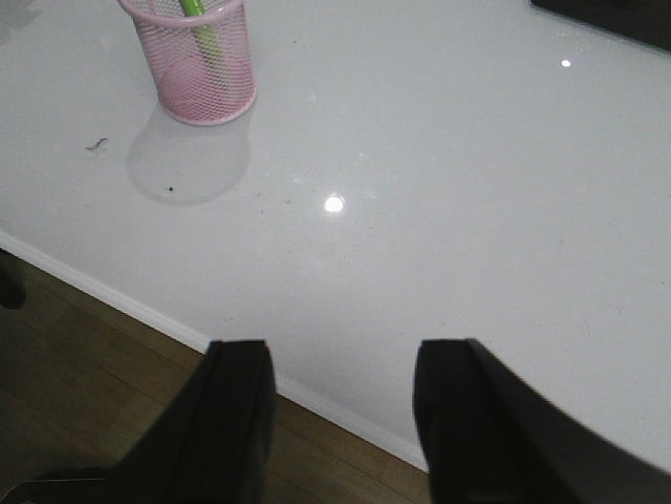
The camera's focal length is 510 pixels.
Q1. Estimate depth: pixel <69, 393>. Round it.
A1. 94 cm

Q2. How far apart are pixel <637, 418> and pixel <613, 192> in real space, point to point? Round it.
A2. 17 cm

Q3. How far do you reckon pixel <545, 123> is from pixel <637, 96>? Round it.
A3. 9 cm

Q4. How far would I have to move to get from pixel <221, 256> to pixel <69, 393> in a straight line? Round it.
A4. 74 cm

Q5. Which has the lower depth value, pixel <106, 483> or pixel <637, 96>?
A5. pixel <106, 483>

